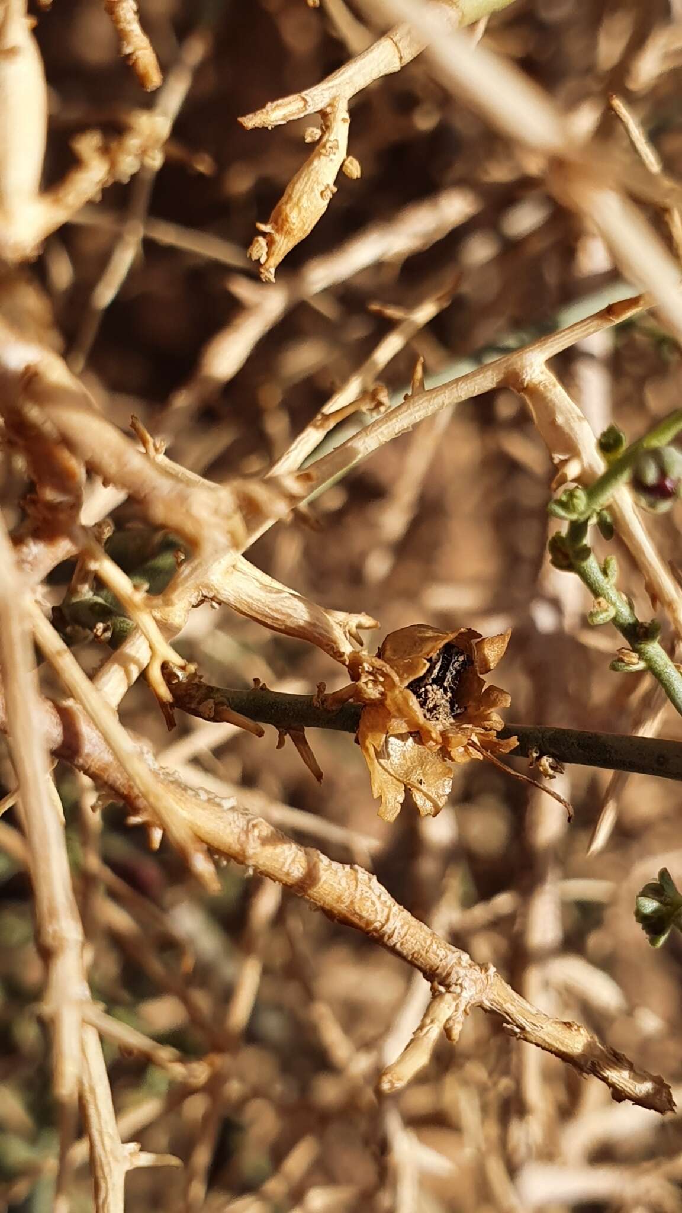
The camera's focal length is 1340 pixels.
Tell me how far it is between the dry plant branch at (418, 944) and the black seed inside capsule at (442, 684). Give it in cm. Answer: The estimated distance from the black seed inside capsule at (442, 684) to the dry plant branch at (418, 944) is 1.4 cm.
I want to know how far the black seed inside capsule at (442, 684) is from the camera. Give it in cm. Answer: In this image, the depth of the black seed inside capsule at (442, 684) is roughly 6.8 cm.
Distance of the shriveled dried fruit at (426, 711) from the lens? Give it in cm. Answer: In this image, the depth of the shriveled dried fruit at (426, 711) is roughly 6.7 cm.
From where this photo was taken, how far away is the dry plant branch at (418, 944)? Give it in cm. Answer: In this image, the depth of the dry plant branch at (418, 944) is roughly 7.0 cm.
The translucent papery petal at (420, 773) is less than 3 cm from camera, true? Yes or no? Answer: No.
